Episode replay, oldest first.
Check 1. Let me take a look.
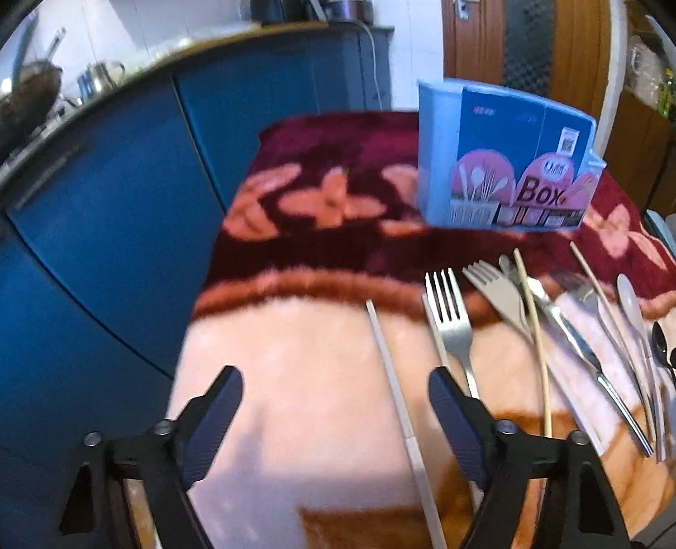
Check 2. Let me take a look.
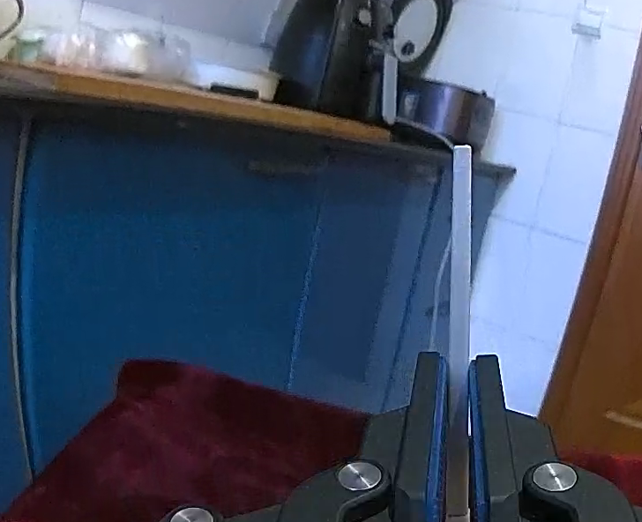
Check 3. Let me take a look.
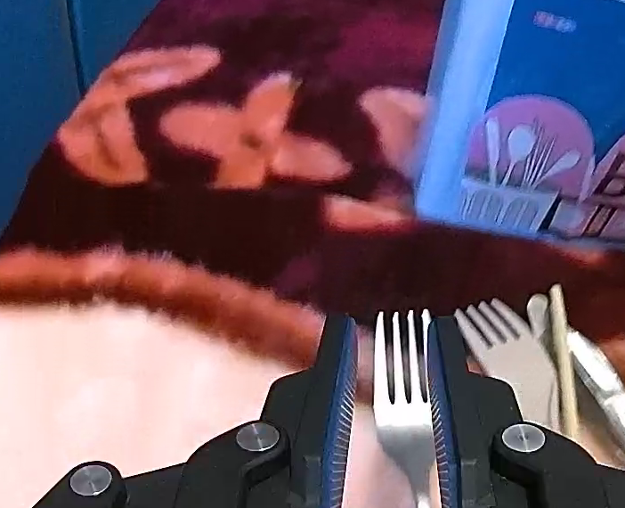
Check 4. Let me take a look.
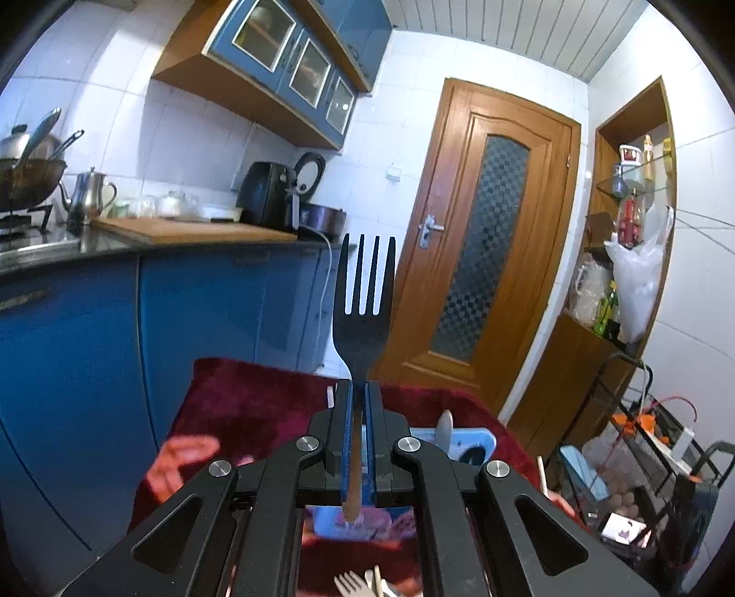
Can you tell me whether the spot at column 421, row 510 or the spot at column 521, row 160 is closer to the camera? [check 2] the spot at column 421, row 510
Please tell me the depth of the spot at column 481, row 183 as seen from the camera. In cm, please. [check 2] 134.4 centimeters
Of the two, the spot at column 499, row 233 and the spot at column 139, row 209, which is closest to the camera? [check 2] the spot at column 139, row 209
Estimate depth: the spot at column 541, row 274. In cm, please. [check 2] 138.5 centimeters
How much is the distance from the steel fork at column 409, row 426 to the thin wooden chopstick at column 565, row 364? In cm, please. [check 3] 6.2 centimeters
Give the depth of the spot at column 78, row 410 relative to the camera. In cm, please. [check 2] 57.2 centimeters
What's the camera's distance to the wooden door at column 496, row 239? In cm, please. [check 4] 134.9 centimeters
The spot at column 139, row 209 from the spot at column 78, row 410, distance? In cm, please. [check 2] 24.0 centimeters
